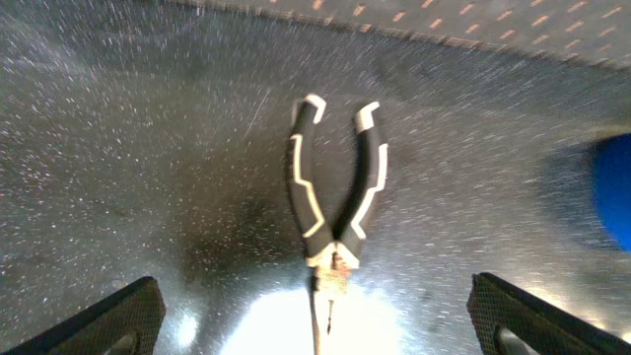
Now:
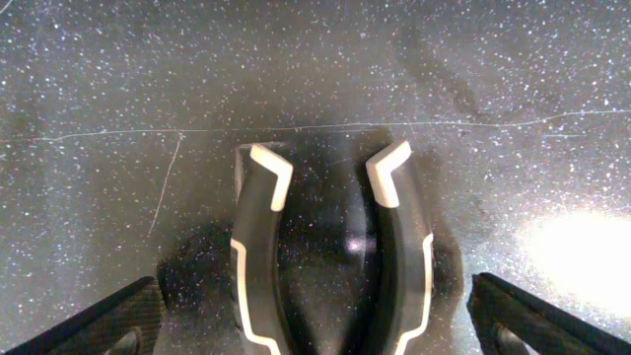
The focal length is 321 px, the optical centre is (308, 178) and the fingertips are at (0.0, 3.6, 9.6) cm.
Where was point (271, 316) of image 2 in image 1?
[309, 172]
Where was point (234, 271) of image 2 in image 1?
[292, 149]
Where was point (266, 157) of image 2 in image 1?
[315, 98]
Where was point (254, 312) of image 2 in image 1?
[302, 168]
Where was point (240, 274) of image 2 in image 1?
[296, 149]
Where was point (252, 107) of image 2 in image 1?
[304, 82]
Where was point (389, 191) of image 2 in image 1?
[367, 121]
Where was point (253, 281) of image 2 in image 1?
[303, 153]
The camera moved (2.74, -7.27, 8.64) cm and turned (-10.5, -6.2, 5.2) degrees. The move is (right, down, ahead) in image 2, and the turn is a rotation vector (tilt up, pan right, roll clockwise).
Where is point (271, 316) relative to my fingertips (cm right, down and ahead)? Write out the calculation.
Same point in image 1: (309, 172)
Lens distortion: small
Without the rotation = (309, 172) rotated by (10.5, 6.2, -5.2) degrees = (341, 110)
Parallax in y = 110 - 316 = -206 px
Pixels from centre = 110 - 178 = -68 px
Depth = (focal length * move down - pixels from centre * move ahead) / parallax = (321 * (-7.27) - (-68) * 8.64) / (-206) = (-2333.67 - (-587.52)) / (-206) = -1746.15 / (-206) = 8.5 cm
Right of the camera = (x - centre x) * depth / focal length = (271 - 308) * 8.5 / 321 = -1.0 cm
Down from the camera = (y - centre y) * depth / focal length = (316 - 178) * 8.5 / 321 = 3.7 cm
Offset = (right, down, depth) - fingertips = (-1.0, 3.7, 8.5) - (0.0, 3.6, 9.6) = (-1.0, 0.1, -1.1) cm
Is that point where the fingertips would close? yes
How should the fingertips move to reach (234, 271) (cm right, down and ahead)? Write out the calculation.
Same point in image 1: (292, 149)
Lens distortion: small
Without the rotation = (292, 149) rotated by (10.5, 6.2, -5.2) degrees = (321, 88)
Parallax in y = 88 - 271 = -183 px
Pixels from centre = 88 - 178 = -90 px
Depth = (focal length * move down - pixels from centre * move ahead) / parallax = (321 * (-7.27) - (-90) * 8.64) / (-183) = (-2333.67 - (-777.6)) / (-183) = -1556.07 / (-183) = 8.5 cm
Right of the camera = (x - centre x) * depth / focal length = (234 - 308) * 8.5 / 321 = -2.0 cm
Down from the camera = (y - centre y) * depth / focal length = (271 - 178) * 8.5 / 321 = 2.5 cm
Offset = (right, down, depth) - fingertips = (-2.0, 2.5, 8.5) - (0.0, 3.6, 9.6) = (-2.0, -1.1, -1.1) cm
Is that point where the fingertips would close? maybe
